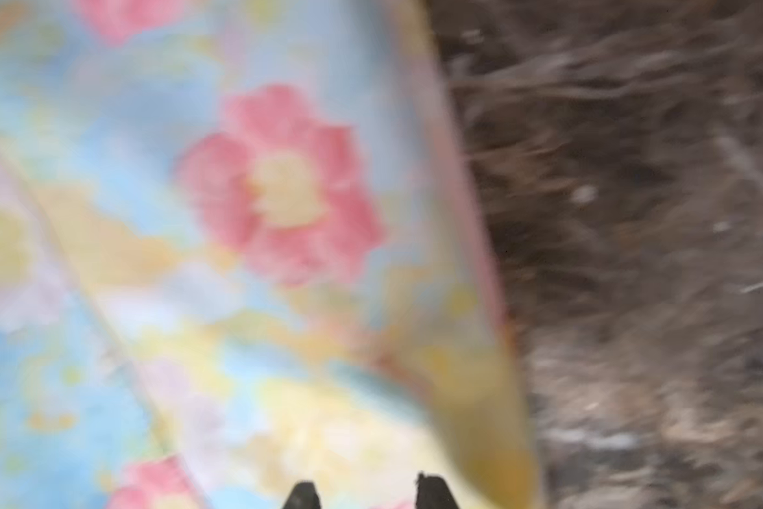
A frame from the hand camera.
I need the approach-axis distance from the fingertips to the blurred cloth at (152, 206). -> Around 43 millimeters.
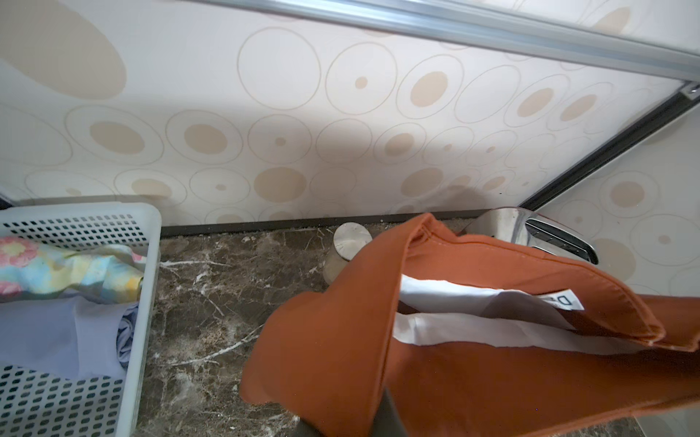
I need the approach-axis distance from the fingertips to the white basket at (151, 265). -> Around 238 millimeters.
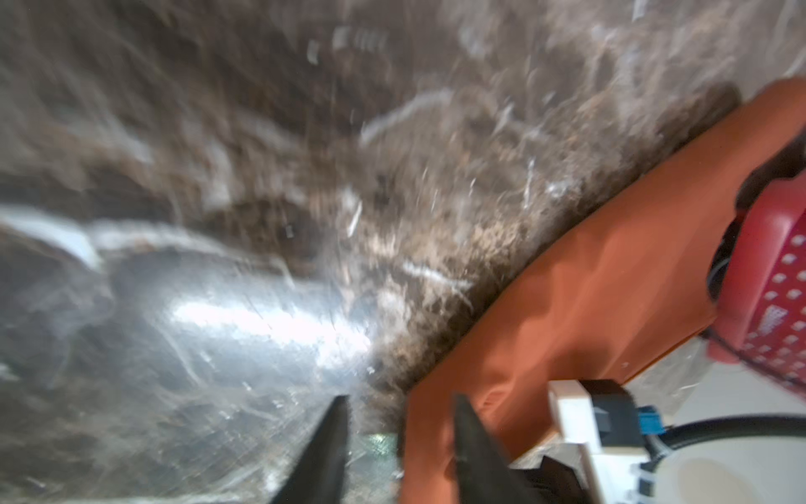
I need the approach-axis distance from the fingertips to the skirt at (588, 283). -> Around 77 millimeters.
